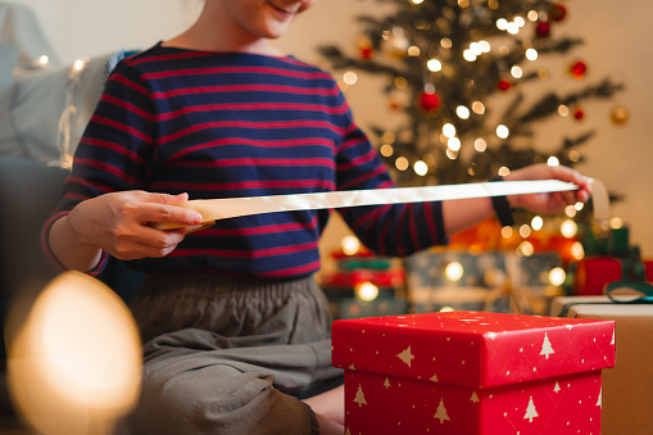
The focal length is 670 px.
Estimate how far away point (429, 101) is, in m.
2.06
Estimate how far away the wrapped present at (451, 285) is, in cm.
225.4
